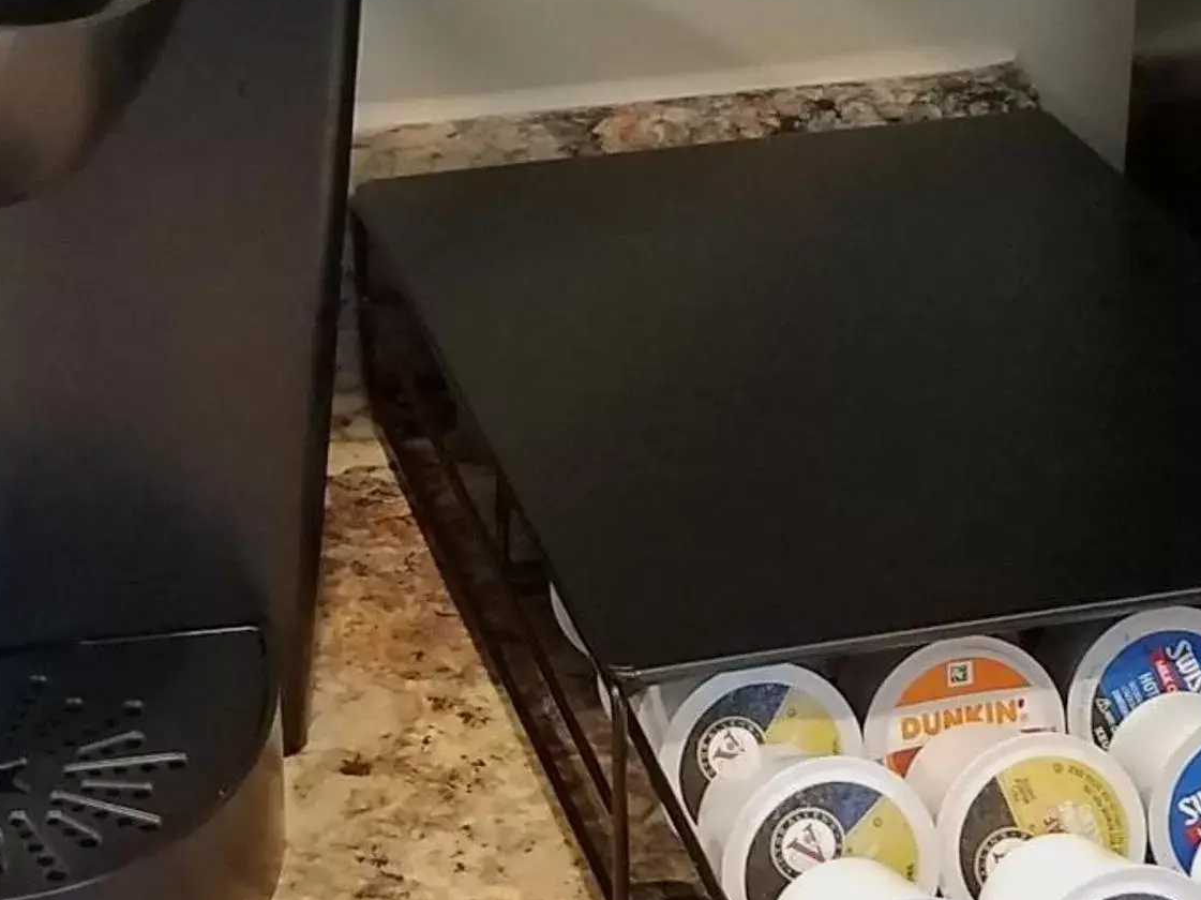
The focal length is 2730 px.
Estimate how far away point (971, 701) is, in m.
0.722
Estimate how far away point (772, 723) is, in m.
0.704
